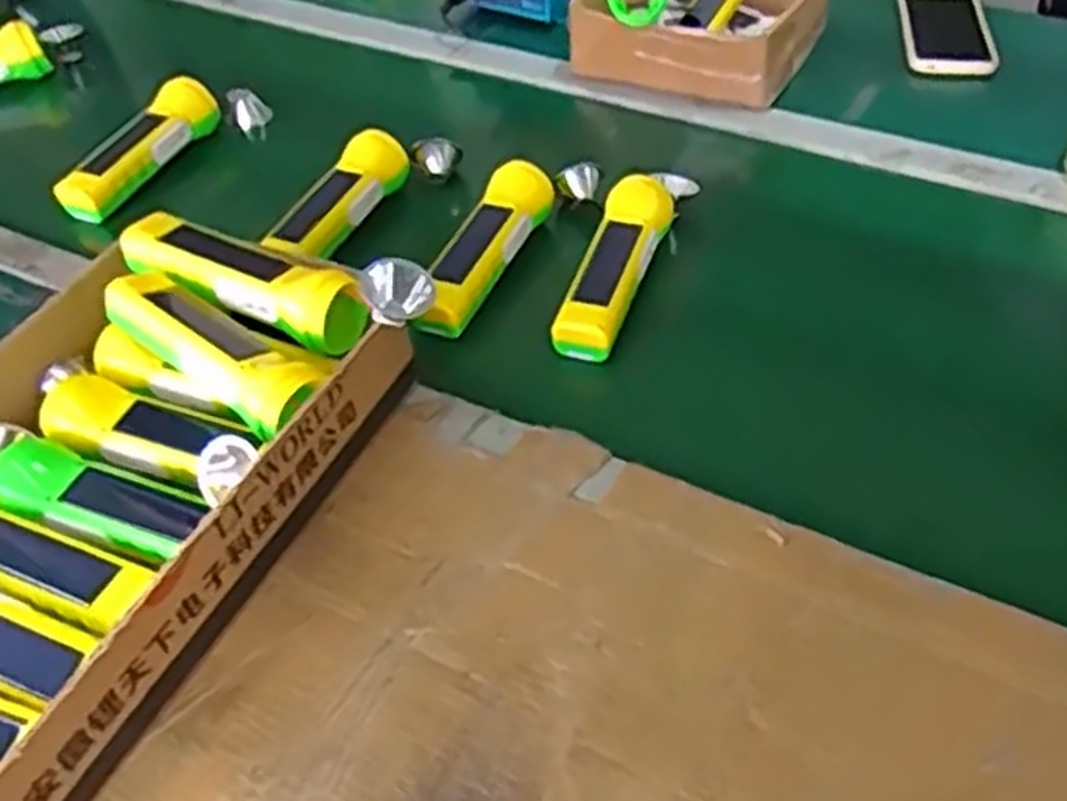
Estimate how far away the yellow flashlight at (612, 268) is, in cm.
71.5
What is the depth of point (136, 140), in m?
0.83
